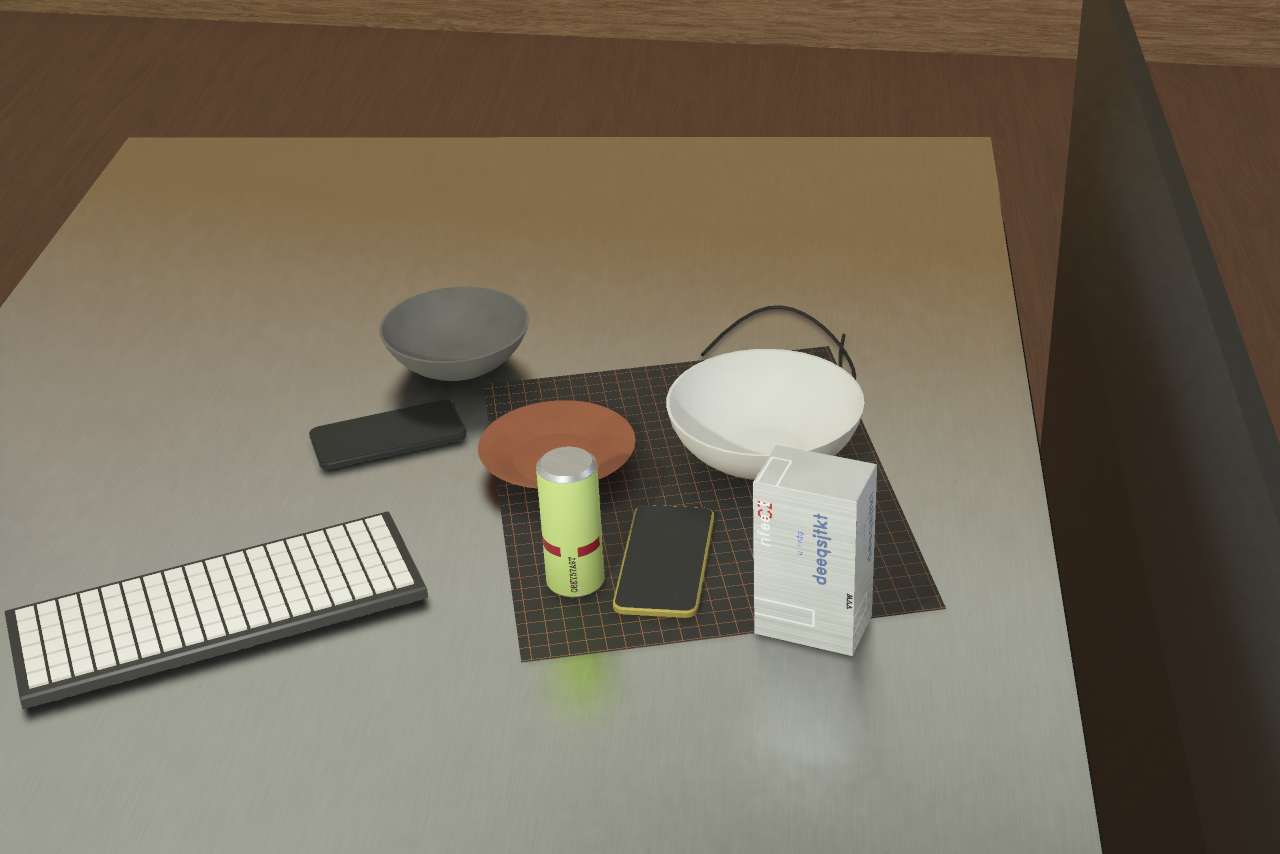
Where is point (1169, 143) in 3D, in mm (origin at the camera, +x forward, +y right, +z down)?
(1803, 518, -277)

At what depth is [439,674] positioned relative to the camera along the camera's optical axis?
62.18 inches

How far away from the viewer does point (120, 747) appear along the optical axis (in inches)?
59.86

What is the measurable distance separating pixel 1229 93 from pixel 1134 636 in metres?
2.720

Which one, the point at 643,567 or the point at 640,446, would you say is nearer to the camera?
the point at 643,567

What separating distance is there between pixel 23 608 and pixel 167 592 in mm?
127

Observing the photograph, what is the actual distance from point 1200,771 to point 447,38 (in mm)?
3586

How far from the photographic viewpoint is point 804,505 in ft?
4.942

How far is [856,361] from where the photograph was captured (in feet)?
6.473

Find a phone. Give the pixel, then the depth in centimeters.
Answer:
[664,561], 168.2 centimeters

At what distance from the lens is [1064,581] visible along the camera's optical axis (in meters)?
2.412

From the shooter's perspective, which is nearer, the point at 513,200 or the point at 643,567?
the point at 643,567

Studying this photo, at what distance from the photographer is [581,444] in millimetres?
1854

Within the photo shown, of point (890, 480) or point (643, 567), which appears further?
point (890, 480)

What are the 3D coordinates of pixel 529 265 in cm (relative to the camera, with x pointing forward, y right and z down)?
(218.3, -13.1, -19.1)

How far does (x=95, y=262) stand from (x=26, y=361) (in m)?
0.229

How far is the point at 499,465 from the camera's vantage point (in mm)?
1813

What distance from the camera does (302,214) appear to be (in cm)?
232.0
